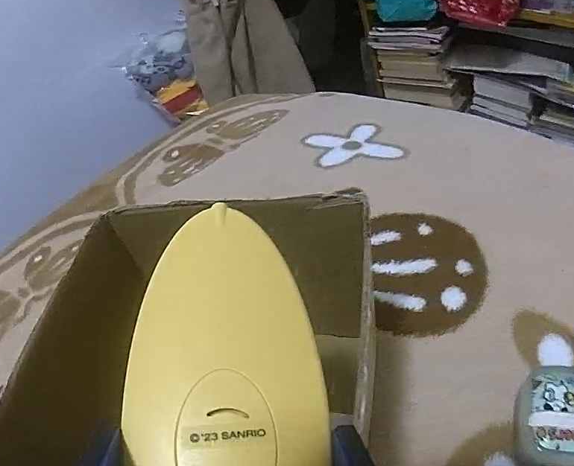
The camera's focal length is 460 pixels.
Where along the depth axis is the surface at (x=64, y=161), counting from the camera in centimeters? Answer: 114.9
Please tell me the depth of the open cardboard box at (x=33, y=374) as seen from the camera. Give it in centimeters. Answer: 16.8
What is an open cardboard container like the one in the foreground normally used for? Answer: It is normally used for storing or carrying things.
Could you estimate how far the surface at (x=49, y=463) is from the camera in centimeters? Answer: 16.7
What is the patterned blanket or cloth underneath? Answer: It is under the open cardboard box.
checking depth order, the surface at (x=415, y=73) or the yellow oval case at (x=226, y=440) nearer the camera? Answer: yellow oval case at (x=226, y=440)
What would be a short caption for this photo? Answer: Yellow Sanrio item held over a cardboard box
